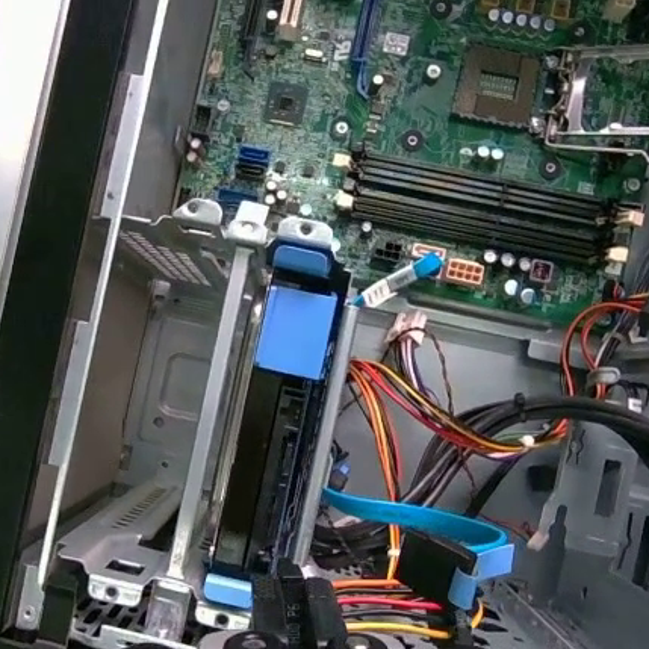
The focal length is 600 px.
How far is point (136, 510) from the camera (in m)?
0.268
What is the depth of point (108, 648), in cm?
17.9
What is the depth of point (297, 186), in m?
0.327
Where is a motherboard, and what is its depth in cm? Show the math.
Pixel: (380, 118)
Edge pixels: (201, 90), (648, 169)
Size in pixels = √((648 - 201)² + (169 - 90)²) = 454 px
Physical size ≈ 24.5 cm
Distance = focal length × physical size / size in pixels = 600 × 24.5 / 454 = 32.4 cm
